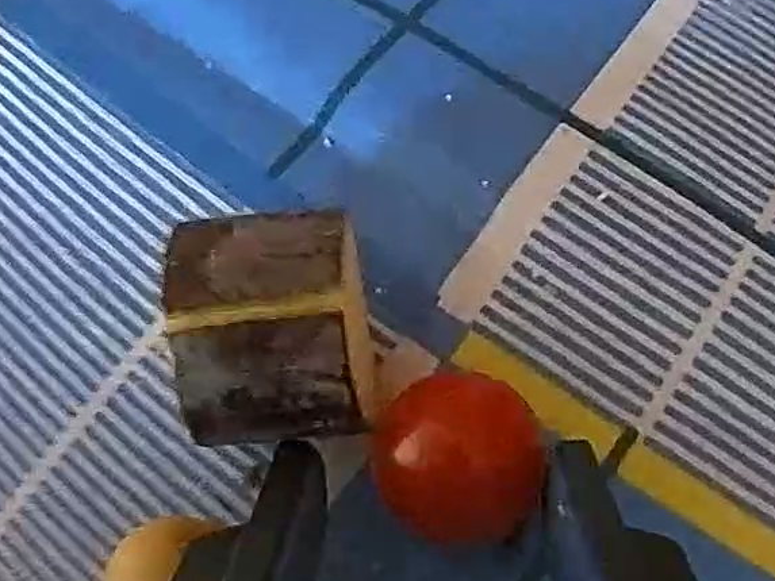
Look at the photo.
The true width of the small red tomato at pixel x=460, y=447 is 3 centimetres.
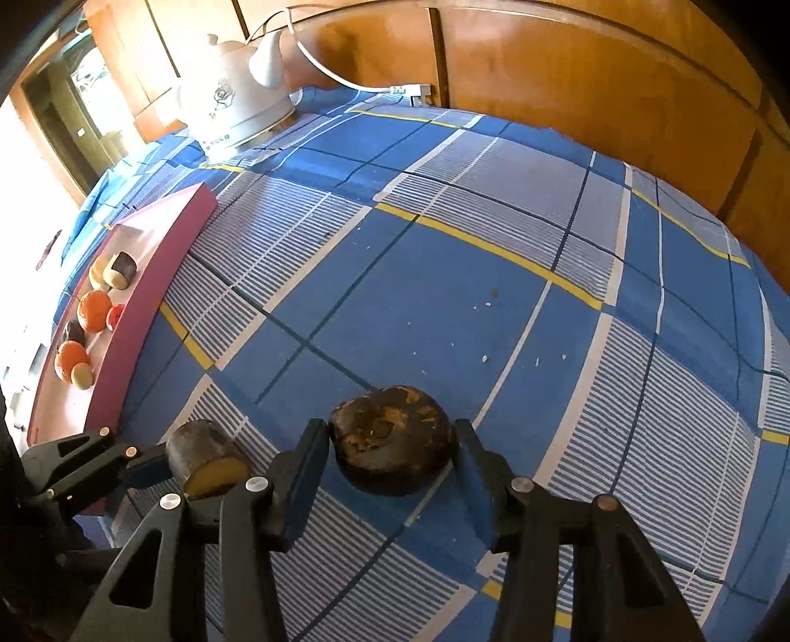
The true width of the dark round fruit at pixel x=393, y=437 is 4 centimetres.
